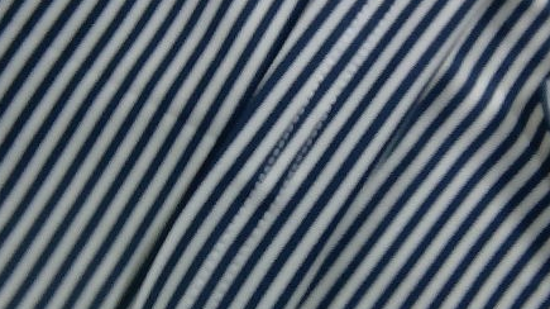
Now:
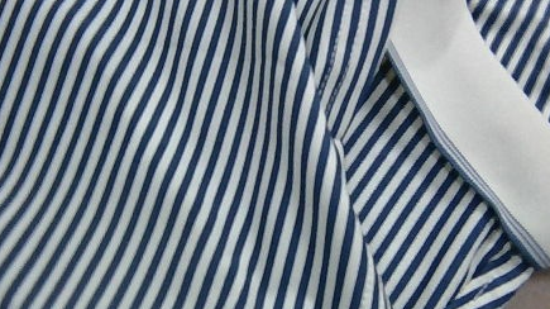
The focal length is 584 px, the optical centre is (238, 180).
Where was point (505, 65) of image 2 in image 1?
out of view
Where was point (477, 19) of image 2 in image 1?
out of view
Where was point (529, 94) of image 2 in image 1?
out of view
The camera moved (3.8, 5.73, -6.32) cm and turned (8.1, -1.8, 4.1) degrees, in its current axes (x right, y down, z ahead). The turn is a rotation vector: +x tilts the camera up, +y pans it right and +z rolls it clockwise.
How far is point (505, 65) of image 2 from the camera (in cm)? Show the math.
In image 1: out of view, so can't triangulate
Estimated depth ≈ 23.2 cm
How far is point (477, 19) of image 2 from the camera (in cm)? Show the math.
In image 1: out of view, so can't triangulate
Estimated depth ≈ 23.8 cm
